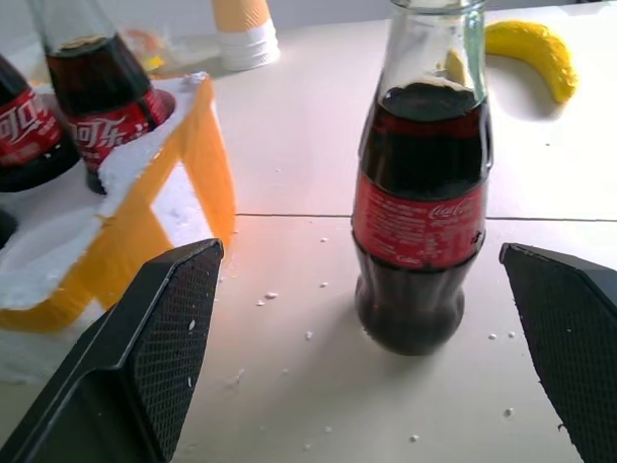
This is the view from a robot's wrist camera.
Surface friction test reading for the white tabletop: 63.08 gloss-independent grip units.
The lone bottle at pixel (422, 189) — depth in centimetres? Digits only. 13.7
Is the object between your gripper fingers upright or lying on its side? It is standing upright.
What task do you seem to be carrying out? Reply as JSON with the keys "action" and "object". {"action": "grasp", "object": "cola bottle"}
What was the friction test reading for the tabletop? The tabletop's friction test reading was 63.08 gloss-independent grip units.
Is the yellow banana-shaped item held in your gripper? No, it isn't.
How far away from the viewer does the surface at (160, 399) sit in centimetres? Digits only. 6.4
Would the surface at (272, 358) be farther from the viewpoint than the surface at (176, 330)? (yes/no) Yes
